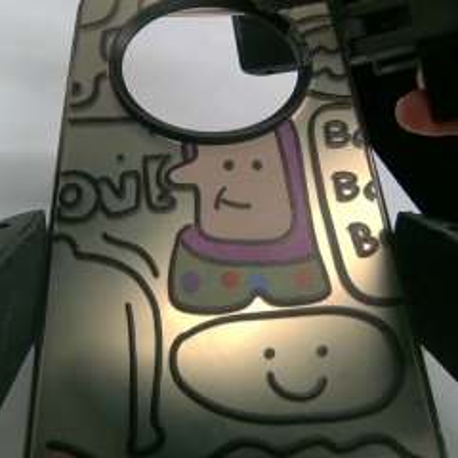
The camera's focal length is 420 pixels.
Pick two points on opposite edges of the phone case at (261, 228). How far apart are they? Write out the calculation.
True span ≈ 7.2 cm
Endpoints: (51, 227), (385, 229)
Span in the image = √((385 − 51)² + (229 − 227)²) = 334 px
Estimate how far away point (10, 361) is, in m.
0.078
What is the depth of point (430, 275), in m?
0.085
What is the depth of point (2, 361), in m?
0.074
